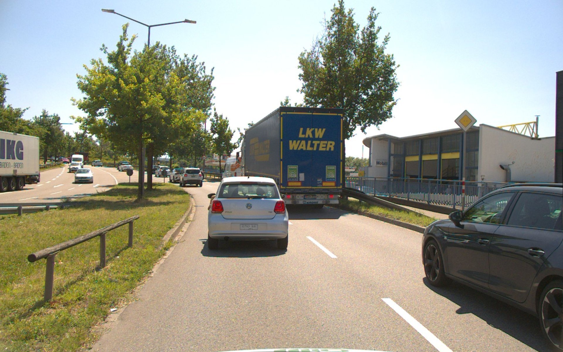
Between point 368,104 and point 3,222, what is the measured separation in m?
18.3

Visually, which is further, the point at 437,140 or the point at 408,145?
the point at 408,145

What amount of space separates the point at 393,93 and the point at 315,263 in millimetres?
17133

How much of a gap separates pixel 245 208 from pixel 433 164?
146ft

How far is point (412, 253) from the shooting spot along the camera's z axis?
937 centimetres

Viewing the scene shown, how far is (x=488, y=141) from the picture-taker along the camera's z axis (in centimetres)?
3673

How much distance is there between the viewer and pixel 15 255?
842 cm

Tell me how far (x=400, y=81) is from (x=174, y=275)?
18.4 meters

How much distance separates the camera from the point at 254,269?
25.1 ft

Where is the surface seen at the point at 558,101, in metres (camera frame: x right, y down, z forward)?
(13.96, -3.48, 24.31)

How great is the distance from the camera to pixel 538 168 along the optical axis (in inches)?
1496

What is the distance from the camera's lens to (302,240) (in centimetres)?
1116

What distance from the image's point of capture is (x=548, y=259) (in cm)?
429

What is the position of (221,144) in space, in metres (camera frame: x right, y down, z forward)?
(-8.13, -3.47, 59.71)

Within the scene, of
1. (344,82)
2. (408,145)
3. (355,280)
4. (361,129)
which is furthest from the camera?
(408,145)

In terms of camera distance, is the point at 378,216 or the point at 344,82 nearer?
the point at 378,216

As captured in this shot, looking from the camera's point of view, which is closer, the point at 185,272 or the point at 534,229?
the point at 534,229

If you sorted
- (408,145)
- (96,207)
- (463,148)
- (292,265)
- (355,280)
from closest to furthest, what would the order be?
(355,280) → (292,265) → (96,207) → (463,148) → (408,145)

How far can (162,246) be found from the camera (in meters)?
9.60

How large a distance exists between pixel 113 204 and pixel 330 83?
1214cm

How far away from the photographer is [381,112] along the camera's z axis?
914 inches

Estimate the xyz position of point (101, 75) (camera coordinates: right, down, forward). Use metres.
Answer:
(-8.43, -4.22, 21.55)

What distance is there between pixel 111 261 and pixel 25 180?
109ft
